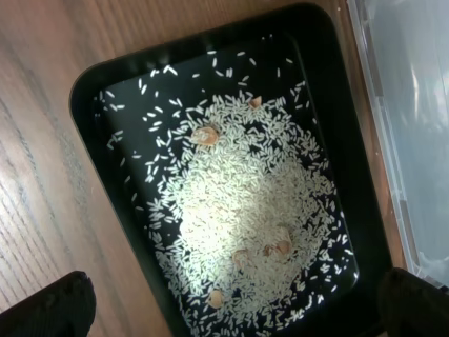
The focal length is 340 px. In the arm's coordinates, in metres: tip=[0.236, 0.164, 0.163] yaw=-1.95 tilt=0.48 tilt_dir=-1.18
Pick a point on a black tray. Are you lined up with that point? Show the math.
Black tray: at (95, 93)
Going straight down, the gripper lands at: (152, 182)
Gap right in the image ≈ -0.039 m
Gap up in the image ≈ 0.064 m
Image right, in the arm's axes = (cos(yaw), sin(yaw)) = (cos(-1.95), sin(-1.95)) = (-0.370, -0.929)
Image up, in the arm's axes = (-sin(yaw), cos(yaw)) = (0.929, -0.370)
Move = gap right · image right + gap up · image up = -0.039 · (-0.370, -0.929) + 0.064 · (0.929, -0.370) = (0.074, 0.013) m
New position = tip + move = (0.236, 0.164) + (0.074, 0.013) = (0.310, 0.177) m
Distance to move = √(0.074² + 0.013²) = 0.075 m
Lined up (within 0.02 m)? 0.075 ≥ 0.02, so no
